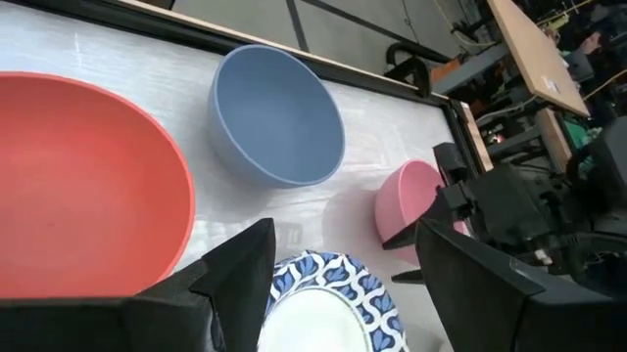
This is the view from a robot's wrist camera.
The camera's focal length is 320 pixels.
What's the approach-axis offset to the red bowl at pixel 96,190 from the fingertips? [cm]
Approximately 13.4cm.
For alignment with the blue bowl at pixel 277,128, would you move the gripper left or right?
Left, that's it.
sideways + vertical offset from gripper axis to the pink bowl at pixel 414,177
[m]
It's 0.137m to the right and 0.105m down in the gripper's frame.
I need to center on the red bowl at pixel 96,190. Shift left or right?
Easy: left.
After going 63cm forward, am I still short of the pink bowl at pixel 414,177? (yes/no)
No
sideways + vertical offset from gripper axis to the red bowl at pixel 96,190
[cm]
The alignment correction needed for the red bowl at pixel 96,190 in gripper coordinates is 18.5cm to the left and 3.8cm down.
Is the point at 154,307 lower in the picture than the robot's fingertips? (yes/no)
Yes.
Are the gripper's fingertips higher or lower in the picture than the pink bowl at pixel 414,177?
The gripper's fingertips are lower in the picture.
